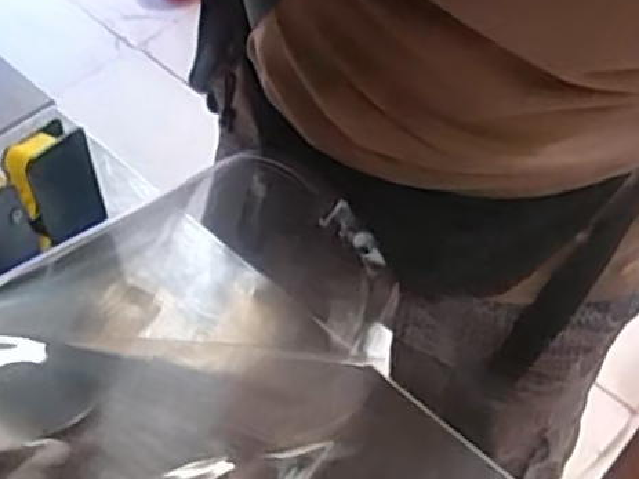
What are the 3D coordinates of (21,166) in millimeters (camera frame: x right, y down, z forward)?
(-144, -35, 415)

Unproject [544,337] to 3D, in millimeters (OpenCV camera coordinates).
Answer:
(147, 64, 575)

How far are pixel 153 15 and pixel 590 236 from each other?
1488 mm

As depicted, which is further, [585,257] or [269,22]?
[585,257]

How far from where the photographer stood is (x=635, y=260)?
21.31 inches

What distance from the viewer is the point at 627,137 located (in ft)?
1.318

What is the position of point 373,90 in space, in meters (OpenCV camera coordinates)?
(0.024, -0.067, 0.391)

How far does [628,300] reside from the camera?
0.573 meters

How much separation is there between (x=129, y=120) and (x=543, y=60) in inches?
61.32

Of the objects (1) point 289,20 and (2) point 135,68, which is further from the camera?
(2) point 135,68

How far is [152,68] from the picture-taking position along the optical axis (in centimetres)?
180.4

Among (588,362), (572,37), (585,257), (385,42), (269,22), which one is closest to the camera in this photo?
(572,37)

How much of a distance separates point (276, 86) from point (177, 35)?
142.5 cm

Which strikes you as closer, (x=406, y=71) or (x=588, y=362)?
(x=406, y=71)

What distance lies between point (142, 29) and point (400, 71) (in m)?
1.555

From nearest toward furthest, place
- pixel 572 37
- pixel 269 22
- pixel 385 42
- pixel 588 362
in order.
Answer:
pixel 572 37 < pixel 385 42 < pixel 269 22 < pixel 588 362

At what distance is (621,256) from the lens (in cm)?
53.6

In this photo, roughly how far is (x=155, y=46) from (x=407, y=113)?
4.970 feet

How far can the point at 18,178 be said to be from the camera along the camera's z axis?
16.40 inches

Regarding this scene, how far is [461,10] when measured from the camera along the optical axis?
312 mm

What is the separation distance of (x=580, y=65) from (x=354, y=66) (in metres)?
0.107

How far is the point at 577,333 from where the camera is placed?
58.0 centimetres

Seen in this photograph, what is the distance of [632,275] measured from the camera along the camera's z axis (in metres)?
0.558
